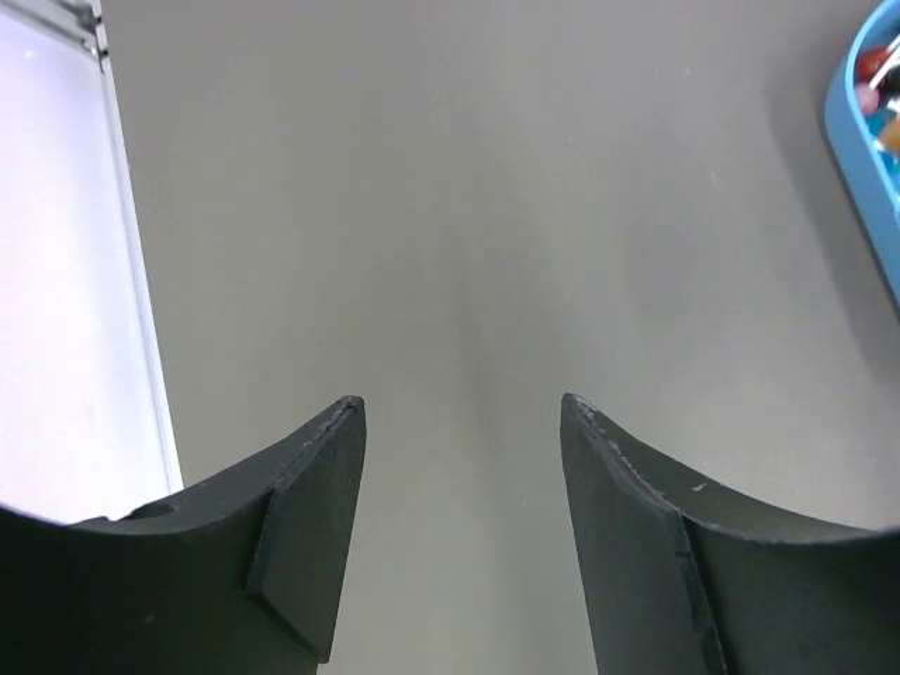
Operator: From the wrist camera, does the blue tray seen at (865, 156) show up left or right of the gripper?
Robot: right
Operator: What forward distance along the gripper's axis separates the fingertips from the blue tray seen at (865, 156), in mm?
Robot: ~118 millimeters
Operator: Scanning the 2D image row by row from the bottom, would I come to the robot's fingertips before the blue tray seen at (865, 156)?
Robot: yes
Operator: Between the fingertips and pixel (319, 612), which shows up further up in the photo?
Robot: the fingertips
